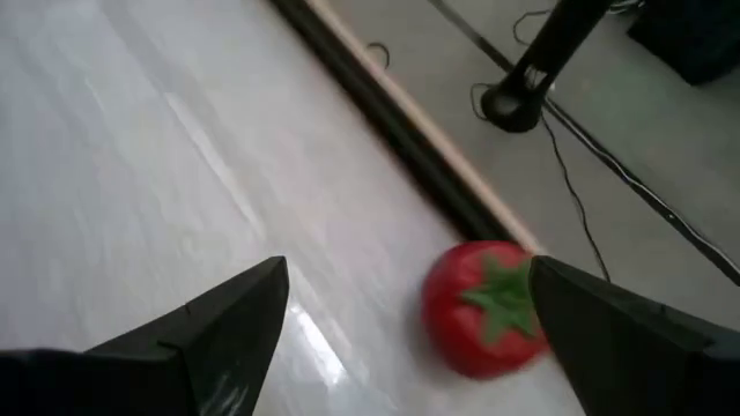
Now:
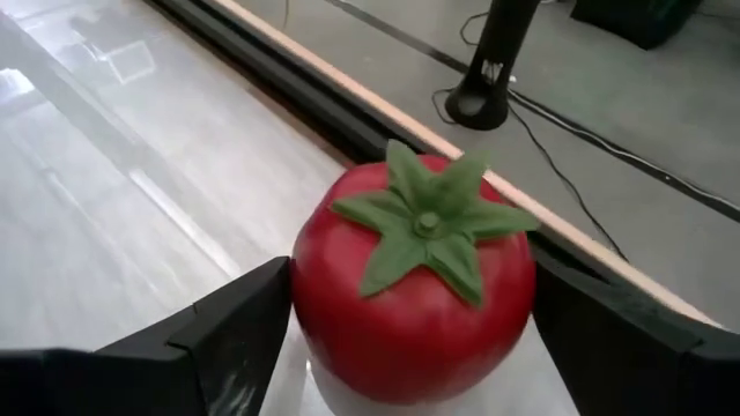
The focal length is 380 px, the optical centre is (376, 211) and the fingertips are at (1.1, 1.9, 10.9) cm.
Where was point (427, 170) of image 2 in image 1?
[505, 266]
